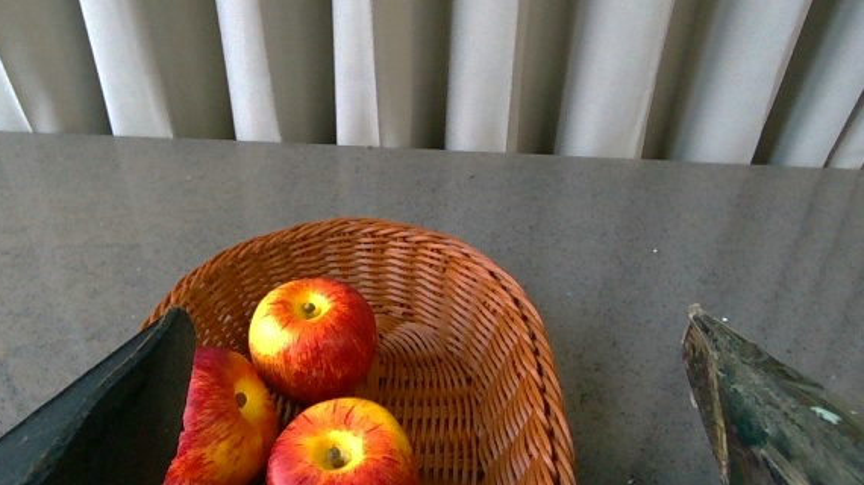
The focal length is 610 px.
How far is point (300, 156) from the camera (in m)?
0.69
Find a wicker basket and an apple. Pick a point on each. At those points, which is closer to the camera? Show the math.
Wicker basket: at (464, 375), depth ≈ 38.4 cm
Apple: at (343, 475), depth ≈ 25.8 cm
Compare the depths: 25.8 < 38.4
Answer: apple
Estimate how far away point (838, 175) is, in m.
0.64
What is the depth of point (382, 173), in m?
0.65
